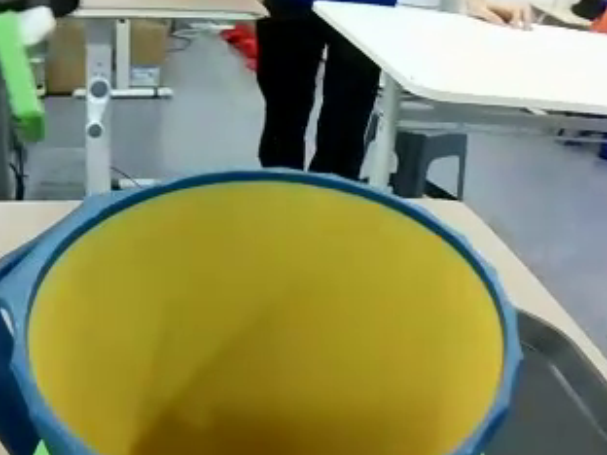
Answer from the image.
Is point (539, 45) or point (185, 417) the nearer one? Answer in a sentence.
Answer: I'd say point (185, 417).
So is point (576, 193) further from the camera than 6 m, would you say?
Answer: No
Find the distance between point (318, 230) and the camera. Tell me briefly.
Answer: Depth: 0.13 m.
Which is closer: point (571, 294), point (571, 59)? Tell me briefly.
Answer: Going with point (571, 59).
